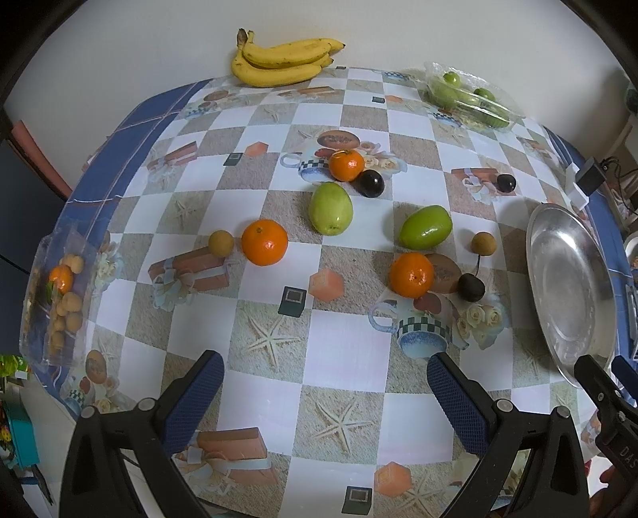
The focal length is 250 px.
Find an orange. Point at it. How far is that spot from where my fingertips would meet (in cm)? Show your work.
Where the fingertips would meet: pixel (322, 344), depth ≈ 13.1 cm
Orange: pixel (264, 238), depth ≈ 19.2 cm
Ahead = object depth - fingertip depth = 19.2 - 13.1 = 6.1 cm
Right of the fingertips ≈ -4.7 cm
Down from the fingertips ≈ -6.9 cm
Straight-line distance = √(ahead² + right² + down²) = √(6.1² + (-4.7)² + (-6.9)²) = 10.3 cm
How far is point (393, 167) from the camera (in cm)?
25.5
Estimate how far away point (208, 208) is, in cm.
24.4
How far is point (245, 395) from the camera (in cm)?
17.9
